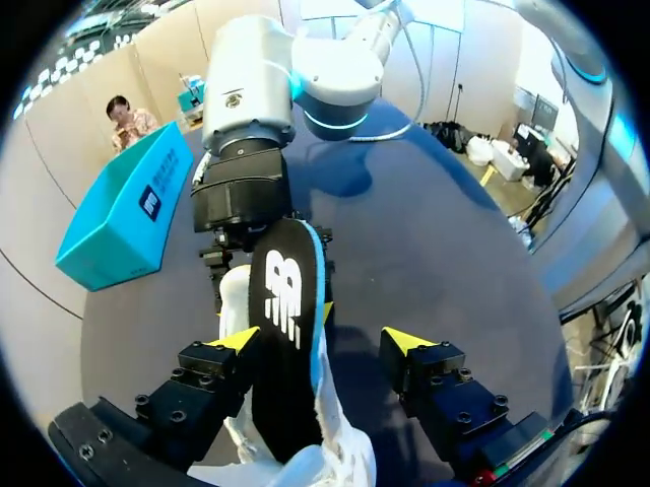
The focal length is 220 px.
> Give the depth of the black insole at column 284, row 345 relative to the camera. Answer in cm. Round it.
About 12 cm.
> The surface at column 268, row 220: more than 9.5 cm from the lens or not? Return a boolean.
True
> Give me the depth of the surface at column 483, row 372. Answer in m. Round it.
The surface at column 483, row 372 sits about 0.18 m away.
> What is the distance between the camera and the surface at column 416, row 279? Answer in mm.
Its depth is about 257 mm.
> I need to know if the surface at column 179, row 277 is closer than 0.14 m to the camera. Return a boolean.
False
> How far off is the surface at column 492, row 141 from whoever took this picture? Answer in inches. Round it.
I'd say 59 in.
